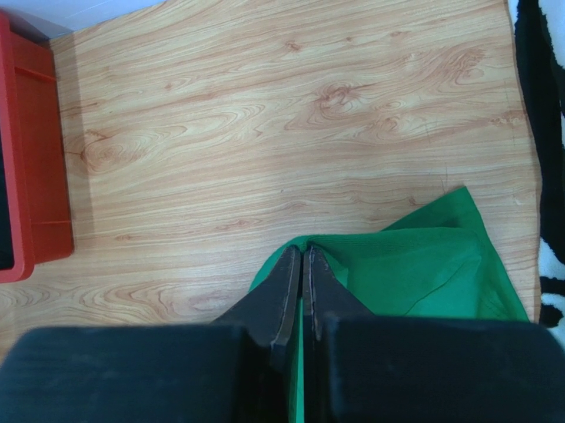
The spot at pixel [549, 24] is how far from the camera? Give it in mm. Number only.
268
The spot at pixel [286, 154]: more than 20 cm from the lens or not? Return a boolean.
true
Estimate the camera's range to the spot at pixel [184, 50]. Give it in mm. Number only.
423
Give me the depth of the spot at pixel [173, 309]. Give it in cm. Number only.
43.4
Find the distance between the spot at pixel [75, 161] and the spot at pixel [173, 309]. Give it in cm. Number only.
22.0
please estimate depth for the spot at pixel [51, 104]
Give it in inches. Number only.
18.4
